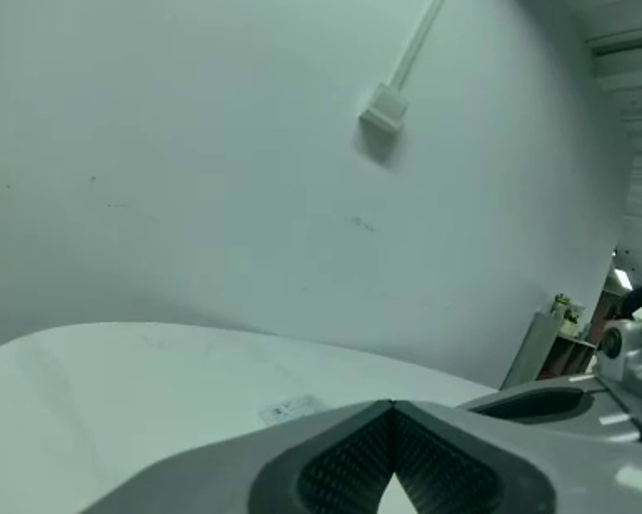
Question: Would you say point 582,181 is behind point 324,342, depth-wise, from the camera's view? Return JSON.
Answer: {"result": true}

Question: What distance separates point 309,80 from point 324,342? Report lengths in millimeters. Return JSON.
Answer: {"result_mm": 607}

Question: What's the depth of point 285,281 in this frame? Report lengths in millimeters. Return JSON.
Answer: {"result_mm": 571}

